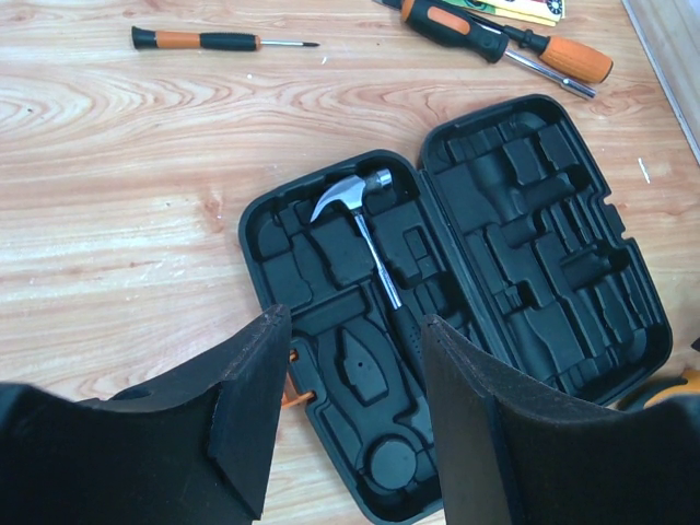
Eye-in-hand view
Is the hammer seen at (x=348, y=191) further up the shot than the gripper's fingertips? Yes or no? Yes
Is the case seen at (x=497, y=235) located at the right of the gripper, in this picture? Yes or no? Yes
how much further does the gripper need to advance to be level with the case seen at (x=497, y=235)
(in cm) 15.9 centimetres
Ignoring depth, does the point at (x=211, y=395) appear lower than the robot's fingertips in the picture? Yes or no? Yes
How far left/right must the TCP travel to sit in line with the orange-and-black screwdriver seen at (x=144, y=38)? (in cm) Left: 16.5 centimetres
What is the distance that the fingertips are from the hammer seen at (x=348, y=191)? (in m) 0.186 metres
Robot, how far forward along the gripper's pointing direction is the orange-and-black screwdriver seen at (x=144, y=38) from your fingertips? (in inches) 9.9 inches
